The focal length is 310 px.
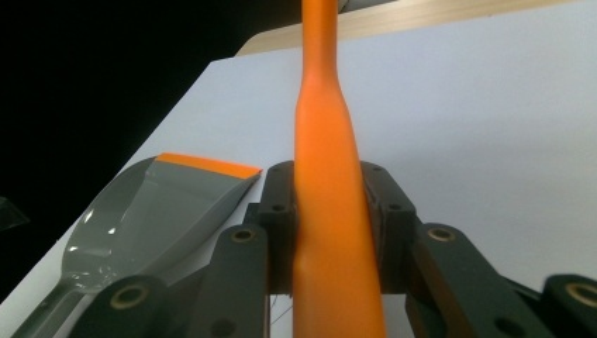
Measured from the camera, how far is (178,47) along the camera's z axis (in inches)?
34.96

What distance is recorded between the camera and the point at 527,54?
20.3 cm

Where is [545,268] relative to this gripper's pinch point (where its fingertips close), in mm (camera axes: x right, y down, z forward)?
(97, 36, 17)

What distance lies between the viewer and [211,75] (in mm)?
466

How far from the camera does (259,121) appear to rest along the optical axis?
1.039 ft

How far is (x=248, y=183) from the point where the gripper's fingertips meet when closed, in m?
0.149

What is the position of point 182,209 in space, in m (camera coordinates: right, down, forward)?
(-0.108, 0.038, 0.285)

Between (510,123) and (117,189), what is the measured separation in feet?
1.207

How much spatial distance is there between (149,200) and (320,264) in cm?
29.7

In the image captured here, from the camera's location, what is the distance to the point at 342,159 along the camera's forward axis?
0.293 ft

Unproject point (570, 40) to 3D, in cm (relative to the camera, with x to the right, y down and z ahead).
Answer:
(17.3, -8.1, 19.3)

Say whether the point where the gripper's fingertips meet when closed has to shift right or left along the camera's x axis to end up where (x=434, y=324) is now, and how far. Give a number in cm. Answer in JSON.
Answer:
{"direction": "right", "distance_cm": 1.9}

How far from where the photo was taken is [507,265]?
0.137 meters

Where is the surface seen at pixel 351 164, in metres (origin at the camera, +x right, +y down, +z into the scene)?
(0.016, -0.001, 0.091)

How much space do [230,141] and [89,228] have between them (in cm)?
16.3

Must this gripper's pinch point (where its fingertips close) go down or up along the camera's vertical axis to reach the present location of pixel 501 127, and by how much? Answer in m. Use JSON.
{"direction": "up", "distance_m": 0.031}

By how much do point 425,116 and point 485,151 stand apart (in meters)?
0.049

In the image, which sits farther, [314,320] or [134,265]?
[134,265]

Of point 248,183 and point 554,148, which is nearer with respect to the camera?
point 554,148

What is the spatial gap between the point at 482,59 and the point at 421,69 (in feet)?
0.138

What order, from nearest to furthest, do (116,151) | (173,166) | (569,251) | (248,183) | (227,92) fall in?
(569,251) < (248,183) < (173,166) < (227,92) < (116,151)

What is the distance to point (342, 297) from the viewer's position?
0.228 feet

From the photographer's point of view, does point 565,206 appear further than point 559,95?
No

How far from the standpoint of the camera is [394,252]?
0.250 feet

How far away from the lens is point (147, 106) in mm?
848

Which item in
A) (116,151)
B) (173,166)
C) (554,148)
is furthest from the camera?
(116,151)

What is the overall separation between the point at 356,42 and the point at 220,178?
7.67 inches
